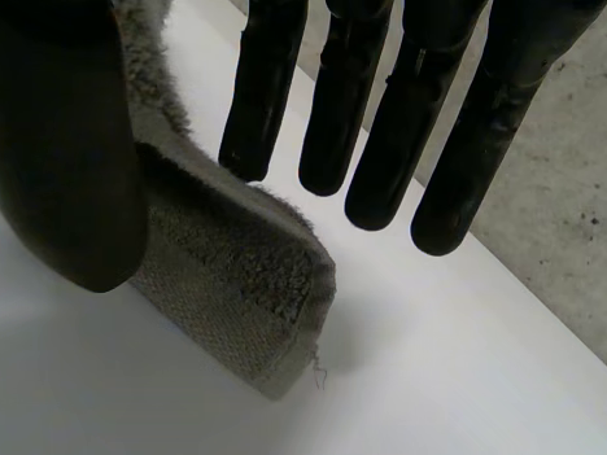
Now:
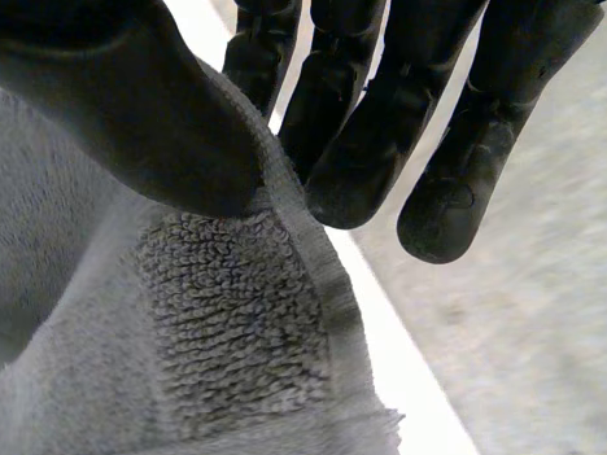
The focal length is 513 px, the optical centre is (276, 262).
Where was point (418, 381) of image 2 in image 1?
[558, 337]
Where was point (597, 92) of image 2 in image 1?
out of view
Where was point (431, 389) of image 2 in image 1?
[578, 347]
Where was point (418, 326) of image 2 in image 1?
[529, 258]
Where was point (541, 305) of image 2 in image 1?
out of view
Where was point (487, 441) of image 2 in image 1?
out of view
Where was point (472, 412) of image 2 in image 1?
out of view
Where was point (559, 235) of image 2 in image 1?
out of view
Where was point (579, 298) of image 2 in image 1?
out of view
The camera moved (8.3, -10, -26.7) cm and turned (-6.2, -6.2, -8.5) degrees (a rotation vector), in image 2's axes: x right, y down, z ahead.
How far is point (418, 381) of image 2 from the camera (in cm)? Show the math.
Match in image 1: (558, 337)
Lens distortion: small
With the camera's turn undone = (558, 337) rotated by (6.2, 6.2, 8.5) degrees = (619, 331)
Shift in x = 619 - 418 = 201 px
Pixels from centre = 619 - 276 = 343 px
Depth = (focal length * move right - pixels from centre * move ahead) / shift = (513 * 8.3 - 343 * (-26.7)) / 201 = (4257.9 - (-9158.1)) / 201 = 13416 / 201 = 66.7 cm
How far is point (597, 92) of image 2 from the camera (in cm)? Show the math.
Match in image 1: out of view, so can't triangulate
Depth by eye ~ 53.8 cm
